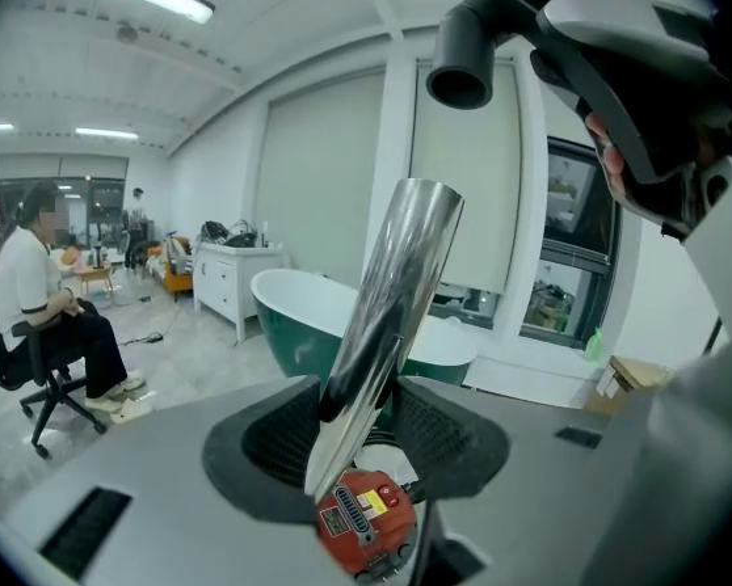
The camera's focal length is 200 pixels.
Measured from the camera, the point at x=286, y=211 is 1.810 m away.
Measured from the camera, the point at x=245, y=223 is 1.746 m away.
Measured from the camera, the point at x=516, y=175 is 1.007 m away.
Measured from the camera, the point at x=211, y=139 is 2.002 m away.
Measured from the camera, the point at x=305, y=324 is 0.802 m away.
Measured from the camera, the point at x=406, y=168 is 1.224 m away.
